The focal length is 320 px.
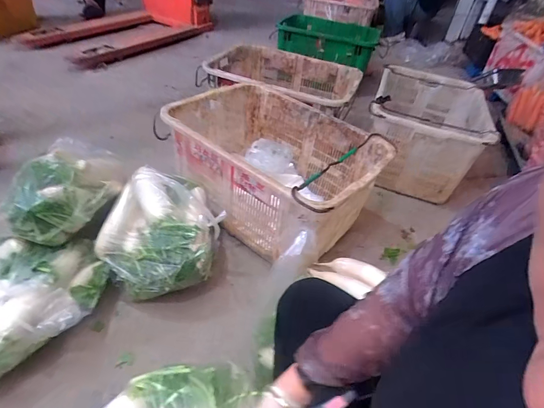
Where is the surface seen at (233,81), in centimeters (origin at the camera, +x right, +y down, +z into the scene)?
(-15.2, -48.5, 127.2)

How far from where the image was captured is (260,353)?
0.699 m

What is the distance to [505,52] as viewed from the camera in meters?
1.845

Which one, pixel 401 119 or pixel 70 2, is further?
pixel 70 2

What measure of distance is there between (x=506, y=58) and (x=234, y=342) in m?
2.060

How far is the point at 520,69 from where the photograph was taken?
1.575m

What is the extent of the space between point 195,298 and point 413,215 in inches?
37.92

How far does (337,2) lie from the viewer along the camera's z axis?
2.254m

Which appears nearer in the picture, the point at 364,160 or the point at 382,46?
the point at 364,160

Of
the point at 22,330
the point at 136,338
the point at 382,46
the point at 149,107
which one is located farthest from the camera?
the point at 382,46

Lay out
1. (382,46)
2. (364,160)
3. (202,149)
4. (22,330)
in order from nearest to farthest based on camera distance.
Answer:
(22,330) < (202,149) < (364,160) < (382,46)

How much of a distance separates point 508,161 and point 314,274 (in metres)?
1.203

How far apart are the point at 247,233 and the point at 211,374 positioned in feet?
1.755

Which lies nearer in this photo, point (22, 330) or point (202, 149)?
point (22, 330)

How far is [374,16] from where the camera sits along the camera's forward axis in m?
2.405

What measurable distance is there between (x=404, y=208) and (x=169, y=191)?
983 millimetres

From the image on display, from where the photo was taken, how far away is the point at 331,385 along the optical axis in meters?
0.429

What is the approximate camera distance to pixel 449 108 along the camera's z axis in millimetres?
1590

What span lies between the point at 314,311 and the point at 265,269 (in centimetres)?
50.2

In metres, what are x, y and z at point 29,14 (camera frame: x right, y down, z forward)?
(-1.356, -1.060, 1.811)

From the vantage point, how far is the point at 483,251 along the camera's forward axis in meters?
0.239

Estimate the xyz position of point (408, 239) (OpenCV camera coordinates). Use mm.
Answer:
(514, 133, 1211)

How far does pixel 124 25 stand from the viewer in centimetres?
195.6
